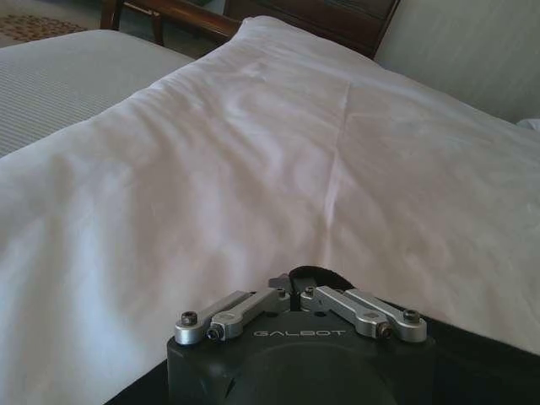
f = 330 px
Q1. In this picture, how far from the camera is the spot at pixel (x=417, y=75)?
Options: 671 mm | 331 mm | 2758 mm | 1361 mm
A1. 2758 mm

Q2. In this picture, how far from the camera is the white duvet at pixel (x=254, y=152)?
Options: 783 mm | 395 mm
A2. 395 mm

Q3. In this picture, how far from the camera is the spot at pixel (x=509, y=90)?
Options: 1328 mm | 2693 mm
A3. 2693 mm

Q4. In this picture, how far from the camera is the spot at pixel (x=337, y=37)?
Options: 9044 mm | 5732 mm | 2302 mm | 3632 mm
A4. 2302 mm

